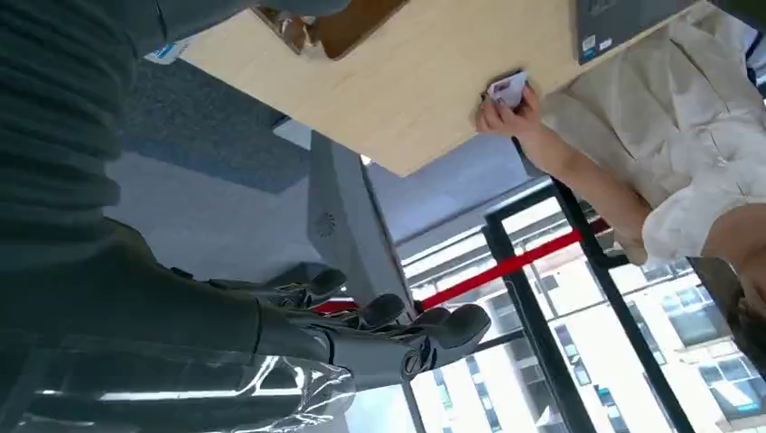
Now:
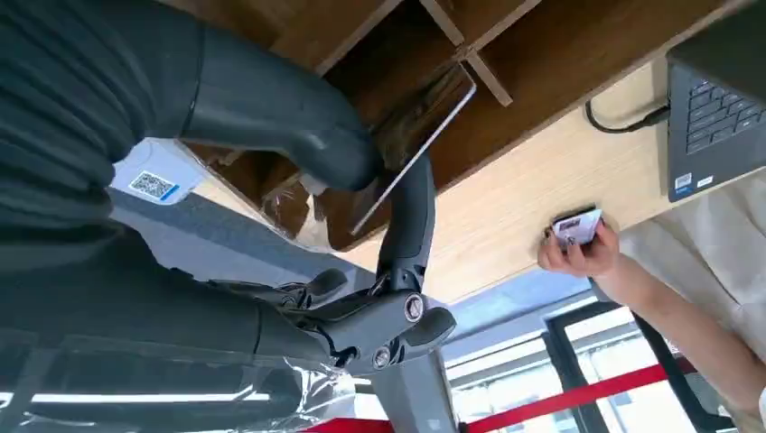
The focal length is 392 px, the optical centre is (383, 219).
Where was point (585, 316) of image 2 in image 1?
[519, 209]
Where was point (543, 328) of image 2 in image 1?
[483, 223]
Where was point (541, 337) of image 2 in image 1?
[481, 231]
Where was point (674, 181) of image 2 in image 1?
[581, 43]
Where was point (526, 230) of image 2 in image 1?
[465, 97]
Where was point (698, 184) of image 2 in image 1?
[600, 47]
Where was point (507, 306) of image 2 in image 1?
[451, 206]
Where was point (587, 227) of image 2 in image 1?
[516, 90]
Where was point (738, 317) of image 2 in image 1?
[632, 169]
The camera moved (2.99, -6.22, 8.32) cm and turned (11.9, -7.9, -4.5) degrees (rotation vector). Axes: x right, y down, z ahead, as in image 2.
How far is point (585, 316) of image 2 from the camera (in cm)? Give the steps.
Match in image 1: (519, 209)
Lens distortion: small
Without the rotation = (519, 209) rotated by (-11.9, 7.9, 4.5) degrees = (584, 307)
Disparity in y = 307 - 316 = -9 px, too small to triangulate
Depth ≈ 330.4 cm
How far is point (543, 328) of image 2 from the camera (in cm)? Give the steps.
Match in image 1: (483, 223)
Lens distortion: small
Without the rotation = (483, 223) rotated by (-11.9, 7.9, 4.5) degrees = (543, 319)
Disparity in y = 319 - 328 = -9 px, too small to triangulate
Depth ≈ 341.7 cm
